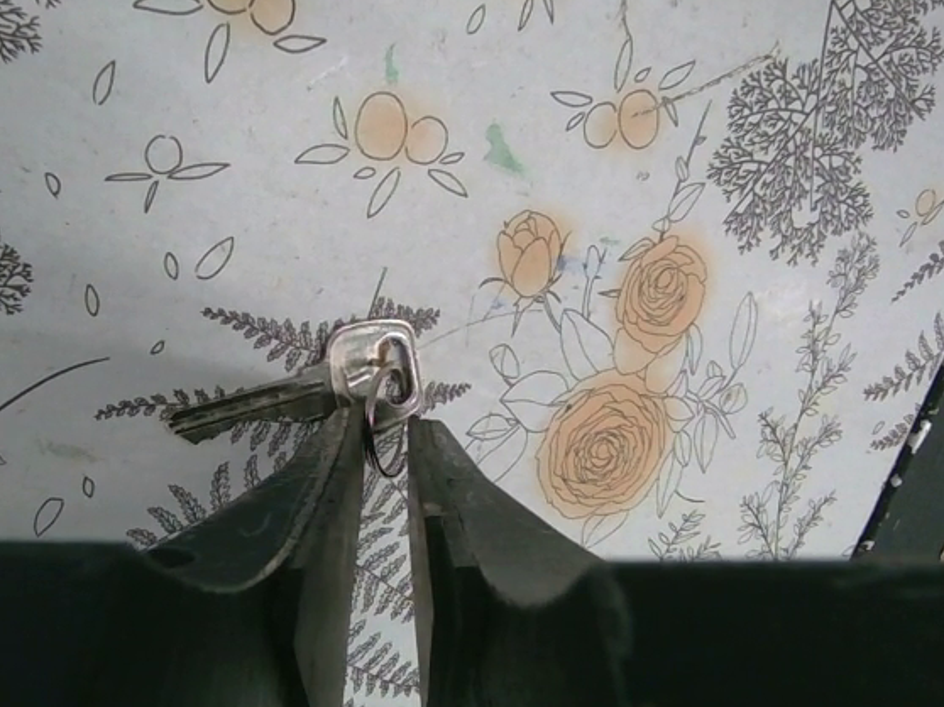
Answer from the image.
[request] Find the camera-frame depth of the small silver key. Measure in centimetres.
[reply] About 15.3 cm from the camera.
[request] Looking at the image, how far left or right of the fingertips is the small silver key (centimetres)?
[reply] That's 0.2 cm left.
